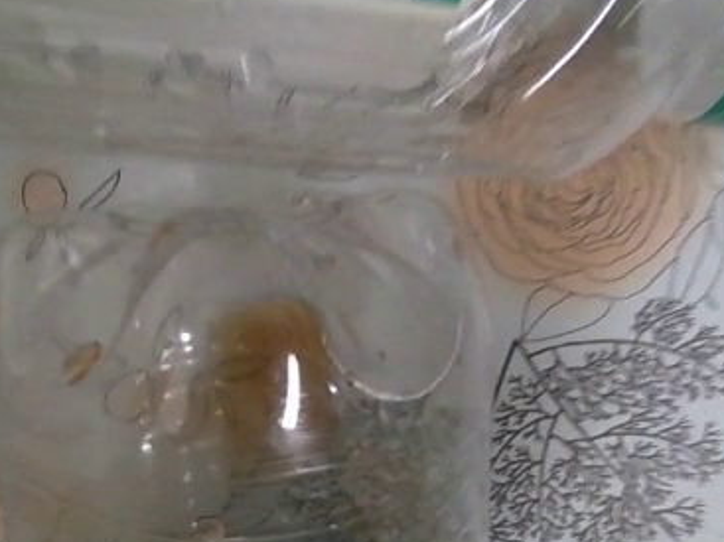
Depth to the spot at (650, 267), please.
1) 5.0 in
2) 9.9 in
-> 1) 5.0 in
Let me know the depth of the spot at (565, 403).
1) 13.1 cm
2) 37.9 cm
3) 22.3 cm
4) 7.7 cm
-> 1) 13.1 cm
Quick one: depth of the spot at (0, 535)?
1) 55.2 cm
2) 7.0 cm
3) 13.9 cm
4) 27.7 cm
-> 3) 13.9 cm
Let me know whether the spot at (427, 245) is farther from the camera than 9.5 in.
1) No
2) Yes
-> 1) No
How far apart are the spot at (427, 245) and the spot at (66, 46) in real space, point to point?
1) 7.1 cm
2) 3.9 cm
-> 1) 7.1 cm
